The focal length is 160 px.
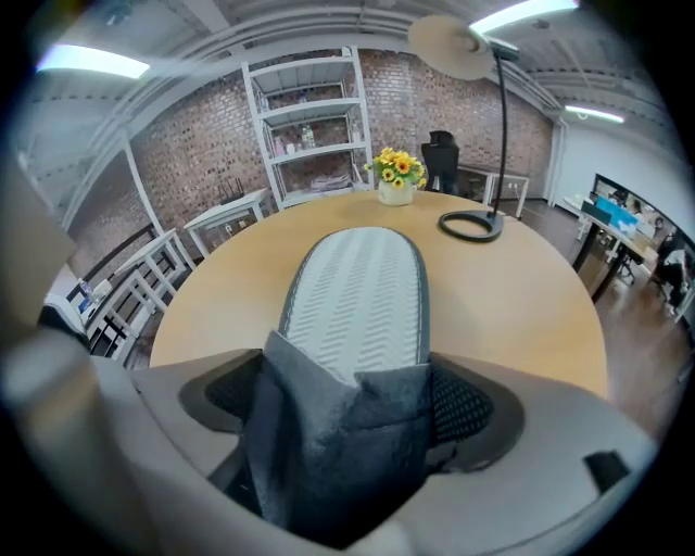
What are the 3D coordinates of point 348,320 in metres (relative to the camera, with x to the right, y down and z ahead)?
(0.000, 0.027, 0.094)

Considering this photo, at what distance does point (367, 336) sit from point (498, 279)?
11.48 inches

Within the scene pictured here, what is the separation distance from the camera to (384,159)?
0.475 meters

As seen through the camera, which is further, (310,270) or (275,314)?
(275,314)

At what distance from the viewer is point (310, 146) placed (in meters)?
1.358

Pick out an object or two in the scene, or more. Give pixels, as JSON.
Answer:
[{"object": "pale ribbed insole", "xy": [364, 293]}]

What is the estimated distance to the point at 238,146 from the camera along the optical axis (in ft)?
5.102

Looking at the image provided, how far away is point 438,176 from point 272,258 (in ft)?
6.892

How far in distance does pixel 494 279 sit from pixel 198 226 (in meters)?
2.119

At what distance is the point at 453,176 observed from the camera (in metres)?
1.479

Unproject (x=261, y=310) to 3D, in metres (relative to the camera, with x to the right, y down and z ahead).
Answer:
(-0.145, 0.058, 0.254)

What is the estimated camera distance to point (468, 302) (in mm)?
208

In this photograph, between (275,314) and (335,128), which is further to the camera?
(335,128)

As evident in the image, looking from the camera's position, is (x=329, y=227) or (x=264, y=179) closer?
(x=329, y=227)

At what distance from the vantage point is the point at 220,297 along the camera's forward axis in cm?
29.3

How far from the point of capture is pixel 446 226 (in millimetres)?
373

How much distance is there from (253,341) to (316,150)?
1655 millimetres

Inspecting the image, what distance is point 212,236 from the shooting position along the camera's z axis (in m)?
2.115
